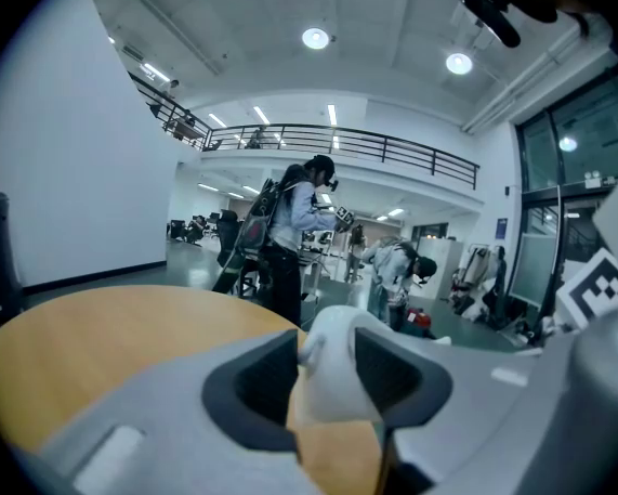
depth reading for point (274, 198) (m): 0.934
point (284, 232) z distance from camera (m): 0.971
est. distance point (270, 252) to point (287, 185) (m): 0.420
